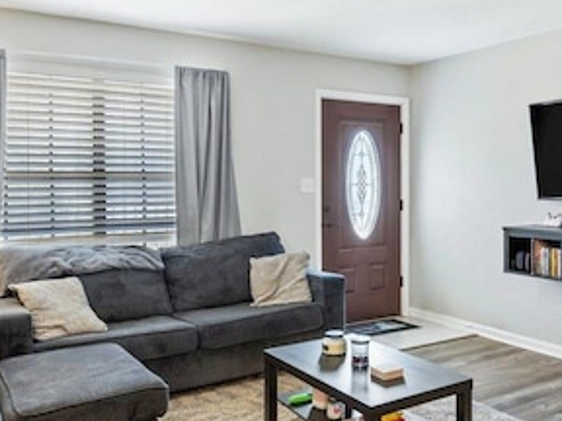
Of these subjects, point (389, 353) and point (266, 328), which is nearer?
point (389, 353)

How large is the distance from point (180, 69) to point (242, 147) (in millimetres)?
774

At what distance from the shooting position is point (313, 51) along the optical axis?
522 centimetres

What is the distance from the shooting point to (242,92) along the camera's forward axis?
4.96 m

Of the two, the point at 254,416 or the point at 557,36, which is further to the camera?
the point at 557,36

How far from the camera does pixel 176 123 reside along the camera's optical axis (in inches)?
184

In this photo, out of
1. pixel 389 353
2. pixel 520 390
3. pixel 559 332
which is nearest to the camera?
pixel 389 353

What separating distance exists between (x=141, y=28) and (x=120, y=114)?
0.65 m

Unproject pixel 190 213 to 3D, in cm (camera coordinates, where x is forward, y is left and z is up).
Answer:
(471, 66, -2)

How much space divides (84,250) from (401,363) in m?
2.31

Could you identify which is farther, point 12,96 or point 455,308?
point 455,308

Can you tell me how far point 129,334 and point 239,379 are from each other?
0.83 m

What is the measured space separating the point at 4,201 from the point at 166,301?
4.12 feet

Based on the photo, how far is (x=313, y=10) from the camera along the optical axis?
3955mm

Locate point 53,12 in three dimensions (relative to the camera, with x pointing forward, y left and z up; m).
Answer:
(4.24, 1.50, 1.33)

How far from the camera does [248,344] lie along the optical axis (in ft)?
13.0

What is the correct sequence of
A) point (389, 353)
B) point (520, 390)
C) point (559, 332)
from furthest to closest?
point (559, 332)
point (520, 390)
point (389, 353)

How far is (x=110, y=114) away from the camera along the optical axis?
4566mm

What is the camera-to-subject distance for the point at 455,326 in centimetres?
526

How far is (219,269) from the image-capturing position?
441 centimetres

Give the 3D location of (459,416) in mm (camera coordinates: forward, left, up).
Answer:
(2580, -776, -886)

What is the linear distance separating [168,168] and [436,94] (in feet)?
8.15

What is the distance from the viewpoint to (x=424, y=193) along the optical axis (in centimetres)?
564
